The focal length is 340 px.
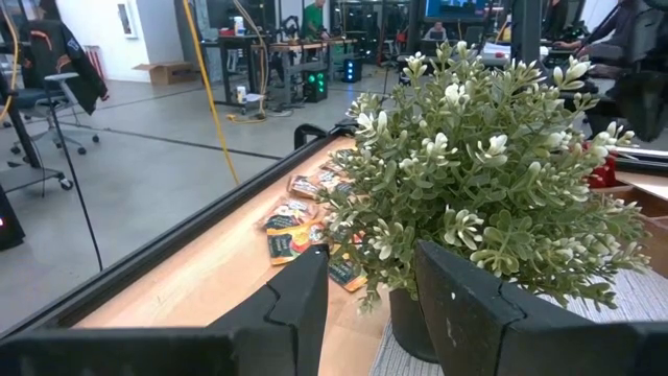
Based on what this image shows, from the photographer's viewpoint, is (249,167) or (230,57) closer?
(249,167)

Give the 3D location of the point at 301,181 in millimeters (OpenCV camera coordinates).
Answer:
(-57, -17, 541)

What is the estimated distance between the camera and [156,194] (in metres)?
2.30

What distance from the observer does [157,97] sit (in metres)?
5.06

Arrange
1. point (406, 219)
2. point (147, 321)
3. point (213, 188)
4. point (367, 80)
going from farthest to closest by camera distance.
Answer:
1. point (367, 80)
2. point (213, 188)
3. point (147, 321)
4. point (406, 219)

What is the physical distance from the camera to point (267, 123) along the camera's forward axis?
3.77 metres

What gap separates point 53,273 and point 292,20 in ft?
12.88

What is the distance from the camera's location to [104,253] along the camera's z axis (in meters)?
1.71

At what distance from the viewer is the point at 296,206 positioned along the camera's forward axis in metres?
0.47

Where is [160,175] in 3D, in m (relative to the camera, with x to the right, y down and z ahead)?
(-1.349, -0.120, 2.567)

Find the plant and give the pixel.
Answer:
(491, 188)

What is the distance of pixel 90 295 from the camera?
30.9 centimetres

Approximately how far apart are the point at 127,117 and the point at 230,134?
158.9 centimetres

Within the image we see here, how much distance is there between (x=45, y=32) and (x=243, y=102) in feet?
6.07

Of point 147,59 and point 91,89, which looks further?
point 147,59

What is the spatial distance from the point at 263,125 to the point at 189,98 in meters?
1.98

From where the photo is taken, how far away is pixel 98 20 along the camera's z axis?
17.584 feet

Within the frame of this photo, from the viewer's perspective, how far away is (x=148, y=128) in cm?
365.3
